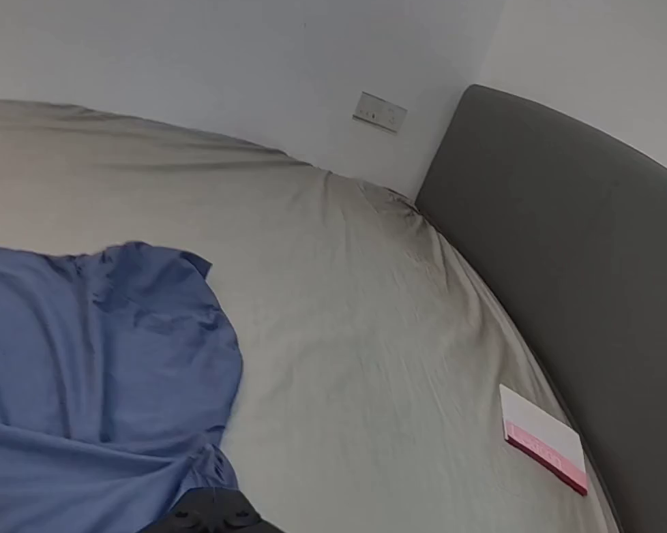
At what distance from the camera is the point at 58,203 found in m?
0.540

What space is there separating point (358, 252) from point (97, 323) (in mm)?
578

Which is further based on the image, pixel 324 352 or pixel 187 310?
pixel 324 352

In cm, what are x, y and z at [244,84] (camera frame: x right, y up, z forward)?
(-25.3, 60.0, 117.0)

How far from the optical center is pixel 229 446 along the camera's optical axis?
0.327m

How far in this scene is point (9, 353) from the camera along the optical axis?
0.920 ft

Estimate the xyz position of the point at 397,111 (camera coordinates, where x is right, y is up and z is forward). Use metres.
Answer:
(0.249, 0.544, 1.326)

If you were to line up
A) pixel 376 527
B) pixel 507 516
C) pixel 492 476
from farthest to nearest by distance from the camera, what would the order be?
pixel 492 476 → pixel 507 516 → pixel 376 527

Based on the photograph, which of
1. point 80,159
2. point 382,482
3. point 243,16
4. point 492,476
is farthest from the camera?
point 243,16

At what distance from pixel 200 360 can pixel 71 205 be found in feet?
1.298

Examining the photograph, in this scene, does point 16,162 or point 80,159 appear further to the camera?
point 80,159

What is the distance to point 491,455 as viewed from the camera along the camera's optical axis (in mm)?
487

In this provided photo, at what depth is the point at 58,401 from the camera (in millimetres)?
272

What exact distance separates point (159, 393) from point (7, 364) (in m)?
0.161

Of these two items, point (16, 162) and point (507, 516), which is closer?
point (507, 516)

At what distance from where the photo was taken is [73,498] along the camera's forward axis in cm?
20.9

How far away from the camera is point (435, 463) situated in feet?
1.412

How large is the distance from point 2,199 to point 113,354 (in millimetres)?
418

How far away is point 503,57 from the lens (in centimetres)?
117.8

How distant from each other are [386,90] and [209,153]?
0.659 meters

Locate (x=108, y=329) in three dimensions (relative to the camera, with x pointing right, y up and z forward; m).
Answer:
(-0.240, -0.064, 0.362)

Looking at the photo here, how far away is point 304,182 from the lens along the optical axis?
1.110m

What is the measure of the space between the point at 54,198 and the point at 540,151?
1.106 meters
